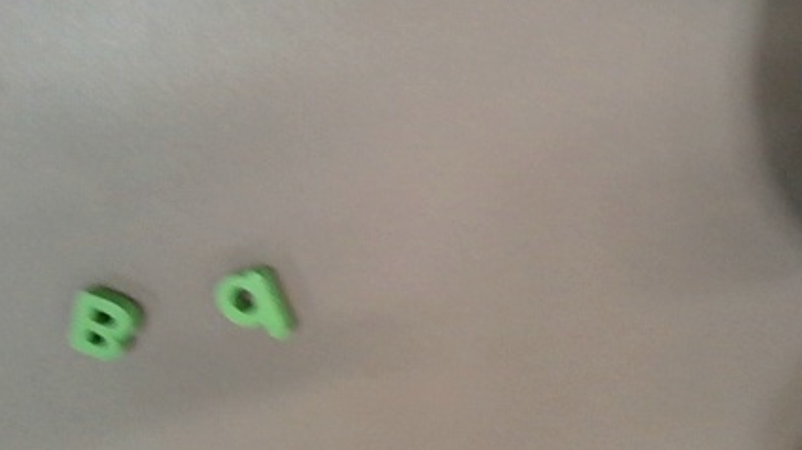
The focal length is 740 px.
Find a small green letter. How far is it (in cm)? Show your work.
Location: (108, 318)
Edges: (73, 313), (136, 334)
Size in pixels = √((136 − 73)² + (334 − 313)²) = 66 px
True size ≈ 2.8 cm
Depth = focal length × true size ÷ size in pixels = 740 × 2.8 ÷ 66 = 31.4 cm
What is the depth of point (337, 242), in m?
0.306
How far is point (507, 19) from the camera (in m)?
0.266
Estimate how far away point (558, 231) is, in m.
0.299
